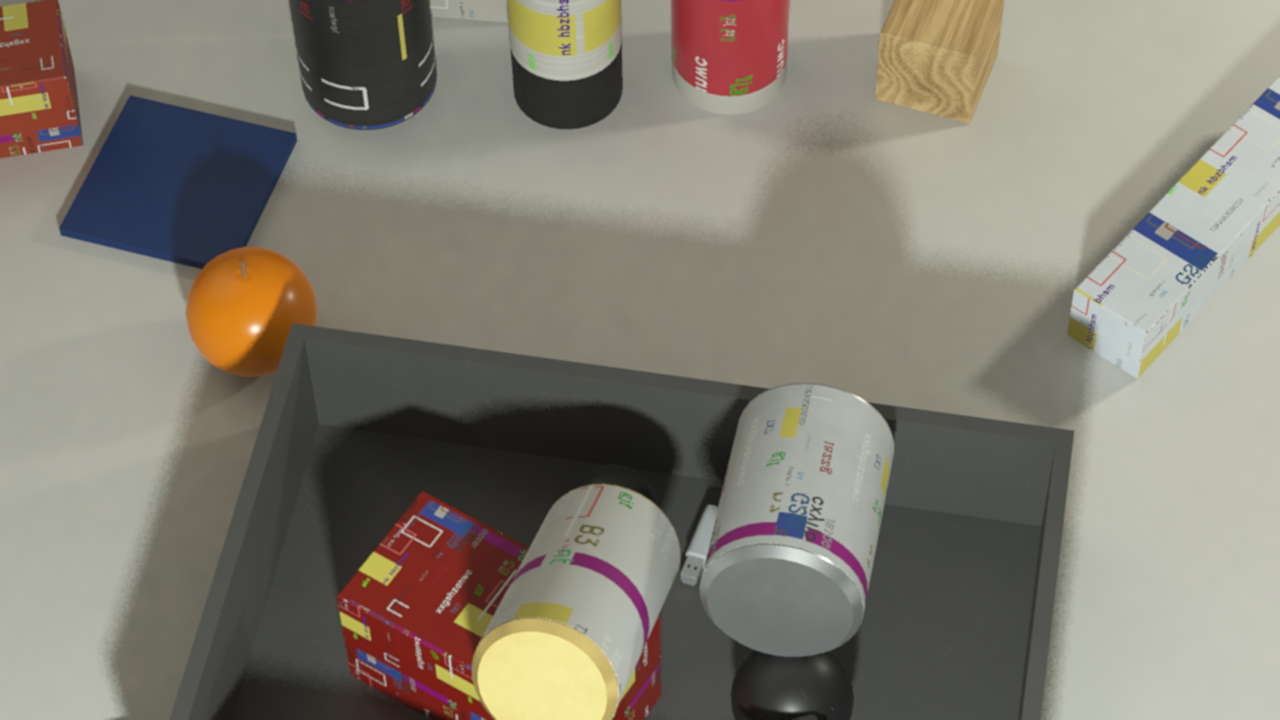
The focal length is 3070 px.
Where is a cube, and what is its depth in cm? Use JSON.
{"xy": [938, 54], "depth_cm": 162.5}
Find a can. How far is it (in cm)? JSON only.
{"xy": [578, 608], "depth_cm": 132.6}
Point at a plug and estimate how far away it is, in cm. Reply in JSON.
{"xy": [699, 546], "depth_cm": 148.5}
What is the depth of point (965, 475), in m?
1.480
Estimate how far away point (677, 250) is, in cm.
161.2
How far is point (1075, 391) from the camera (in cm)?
155.4
